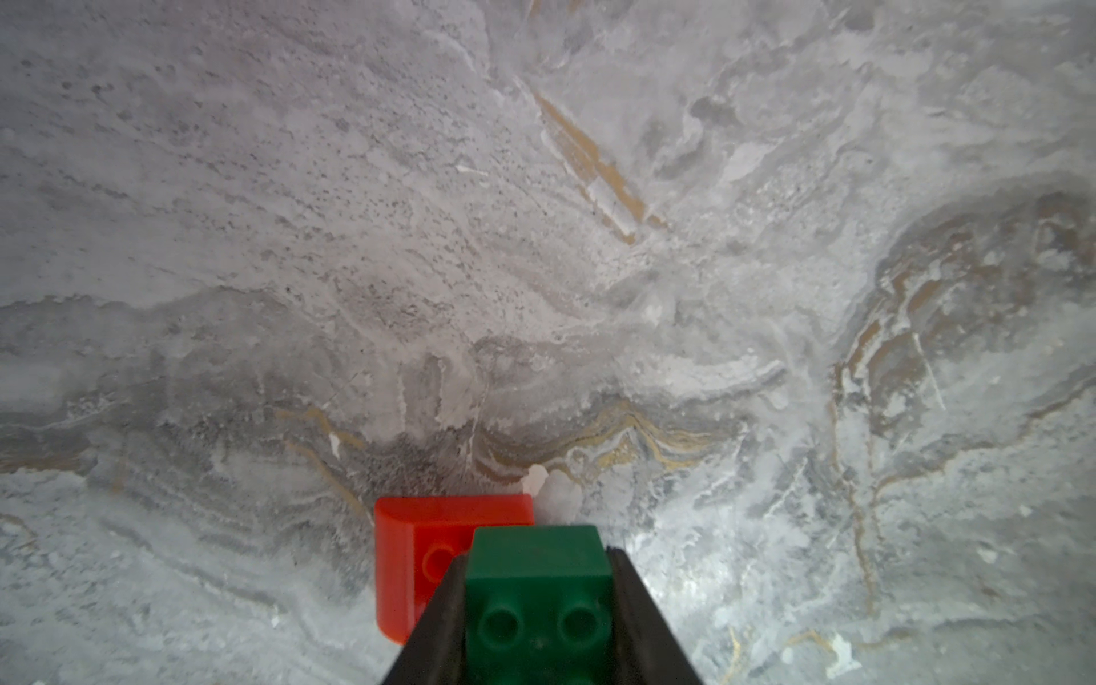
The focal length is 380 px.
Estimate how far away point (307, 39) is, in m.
0.11
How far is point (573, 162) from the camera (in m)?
0.12
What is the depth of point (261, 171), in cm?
11.0
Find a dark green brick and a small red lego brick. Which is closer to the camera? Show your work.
Dark green brick: at (538, 576), depth ≈ 7.4 cm
Small red lego brick: at (424, 526), depth ≈ 9.8 cm
Comparison: 7.4 < 9.8
Closer: dark green brick
